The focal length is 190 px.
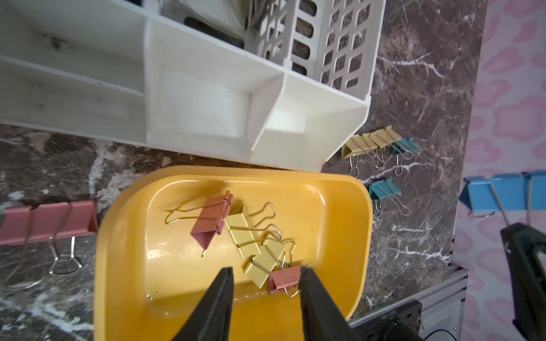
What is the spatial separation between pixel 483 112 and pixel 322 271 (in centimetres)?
55.5

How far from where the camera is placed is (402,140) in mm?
314

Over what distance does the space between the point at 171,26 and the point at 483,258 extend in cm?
73.7

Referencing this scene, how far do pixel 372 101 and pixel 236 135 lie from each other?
8.83 inches

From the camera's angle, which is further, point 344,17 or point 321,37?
point 321,37

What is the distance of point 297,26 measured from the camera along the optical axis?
22.2 centimetres

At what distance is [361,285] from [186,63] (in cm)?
26.6

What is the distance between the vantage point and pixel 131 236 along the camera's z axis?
0.532 ft

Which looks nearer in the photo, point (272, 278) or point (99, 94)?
point (99, 94)

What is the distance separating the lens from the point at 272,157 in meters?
0.224

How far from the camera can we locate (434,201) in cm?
38.5

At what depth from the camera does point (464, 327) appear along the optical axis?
1.620ft

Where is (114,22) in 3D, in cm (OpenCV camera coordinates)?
(-8.2, -7.5, 10.3)

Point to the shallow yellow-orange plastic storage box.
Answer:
[124, 230]

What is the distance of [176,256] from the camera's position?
0.189m

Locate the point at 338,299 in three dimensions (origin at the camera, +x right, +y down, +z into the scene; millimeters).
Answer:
(86, 145, 228)

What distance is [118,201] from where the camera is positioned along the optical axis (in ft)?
0.386

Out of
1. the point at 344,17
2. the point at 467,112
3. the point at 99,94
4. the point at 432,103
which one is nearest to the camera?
the point at 99,94
